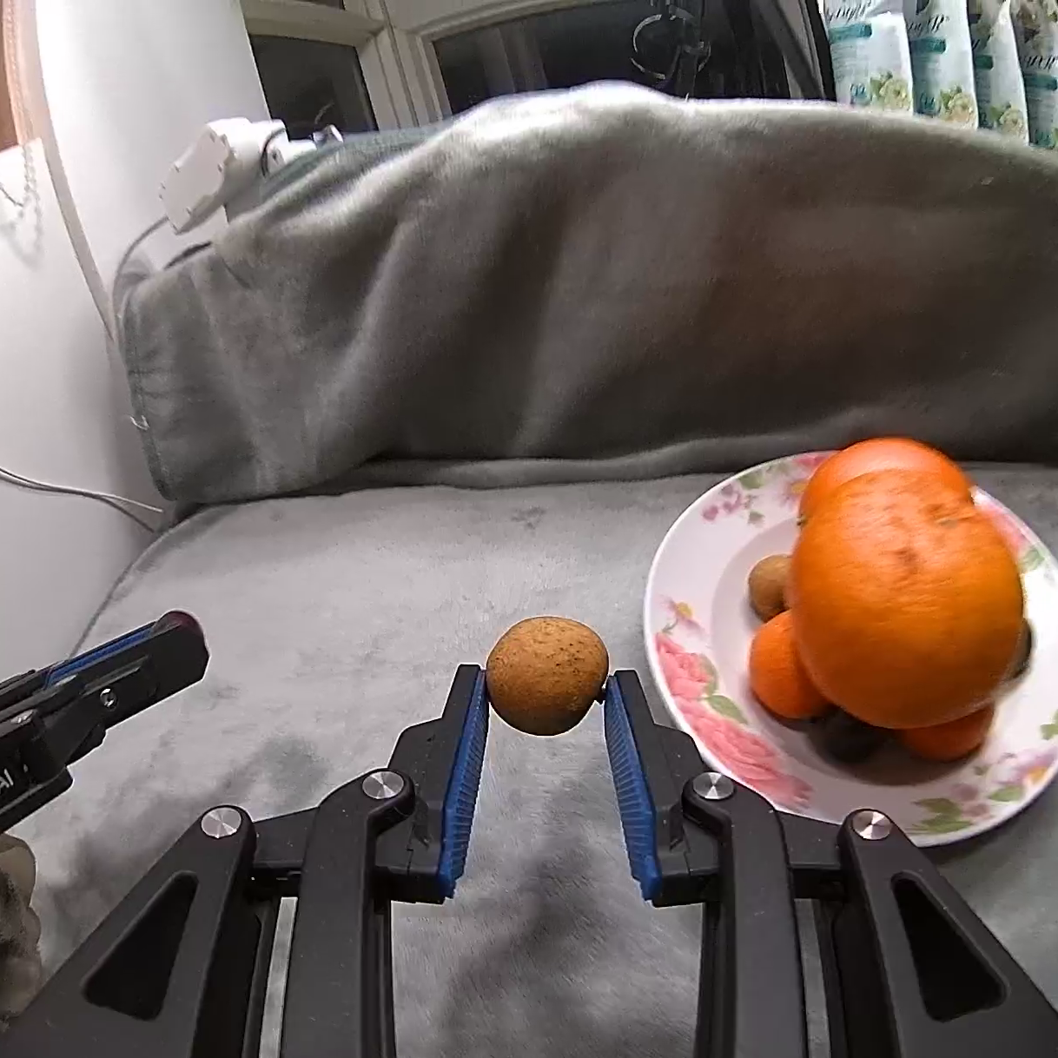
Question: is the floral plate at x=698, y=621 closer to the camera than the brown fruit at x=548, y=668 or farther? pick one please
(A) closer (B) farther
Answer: B

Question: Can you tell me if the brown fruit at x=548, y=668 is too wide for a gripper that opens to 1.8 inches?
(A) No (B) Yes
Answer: A

